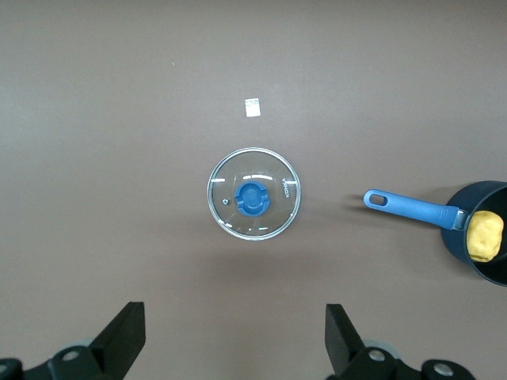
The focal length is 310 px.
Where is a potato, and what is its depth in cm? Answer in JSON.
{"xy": [485, 237], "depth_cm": 49.6}
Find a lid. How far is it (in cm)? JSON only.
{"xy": [273, 210], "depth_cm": 57.1}
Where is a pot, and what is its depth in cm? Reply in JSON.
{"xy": [459, 249], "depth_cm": 50.7}
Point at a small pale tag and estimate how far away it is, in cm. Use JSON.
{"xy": [253, 107], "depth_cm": 54.7}
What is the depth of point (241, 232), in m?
0.58
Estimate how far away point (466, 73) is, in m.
0.52
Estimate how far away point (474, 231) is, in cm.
49.5
